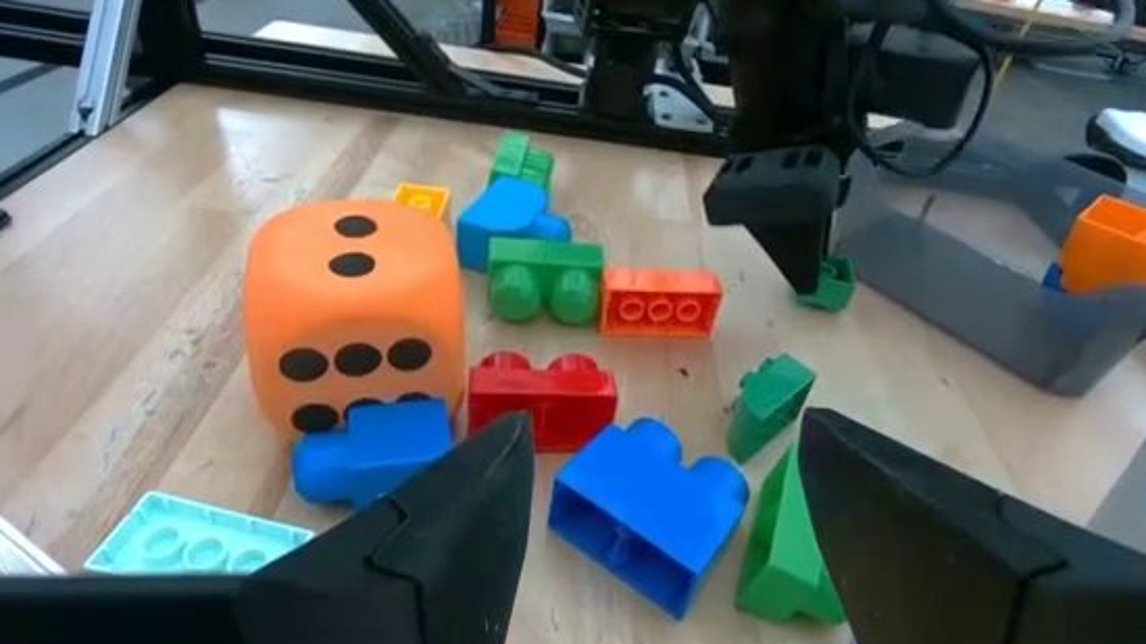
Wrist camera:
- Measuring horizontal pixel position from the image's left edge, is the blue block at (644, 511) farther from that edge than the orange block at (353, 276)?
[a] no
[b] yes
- [b] yes
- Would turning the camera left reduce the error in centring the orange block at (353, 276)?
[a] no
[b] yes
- [b] yes
